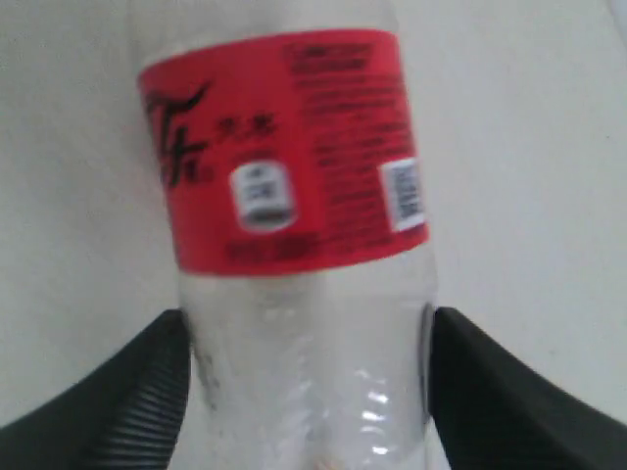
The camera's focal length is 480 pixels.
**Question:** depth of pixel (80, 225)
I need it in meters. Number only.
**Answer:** 0.123

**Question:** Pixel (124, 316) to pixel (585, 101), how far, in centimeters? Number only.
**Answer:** 16.0

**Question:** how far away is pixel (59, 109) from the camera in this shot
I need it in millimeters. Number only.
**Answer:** 120

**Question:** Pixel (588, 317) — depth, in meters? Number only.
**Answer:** 0.170

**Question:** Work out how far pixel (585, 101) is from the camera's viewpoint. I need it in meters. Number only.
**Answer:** 0.165

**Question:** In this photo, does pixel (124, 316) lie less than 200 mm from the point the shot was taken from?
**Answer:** yes

